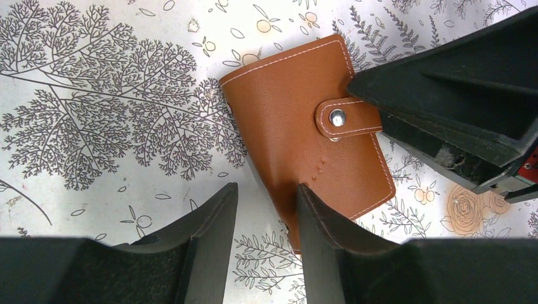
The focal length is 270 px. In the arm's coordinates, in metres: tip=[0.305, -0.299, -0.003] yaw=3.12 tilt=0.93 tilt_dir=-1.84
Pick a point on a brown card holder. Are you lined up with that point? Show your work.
Brown card holder: at (285, 92)
Going straight down, the gripper lands at: (266, 189)
Error right in the picture ≈ 0.008 m
Error up in the picture ≈ 0.052 m
Picture right, in the arm's axes = (cos(yaw), sin(yaw)) = (cos(3.12), sin(3.12)) = (-1.000, 0.022)
Picture up, in the arm's axes = (-sin(yaw), cos(yaw)) = (-0.022, -1.000)
Move = error right × picture right + error up × picture up = 0.008 × (-1.000, 0.022) + 0.052 × (-0.022, -1.000) = (-0.009, -0.052) m
Goal = tip + move = (0.305, -0.299) + (-0.009, -0.052) = (0.296, -0.351) m
Length of the move = √((-0.009)² + (-0.052)²) = 0.053 m
Lined up (within 0.02 m)? 0.053 ≥ 0.02, so no
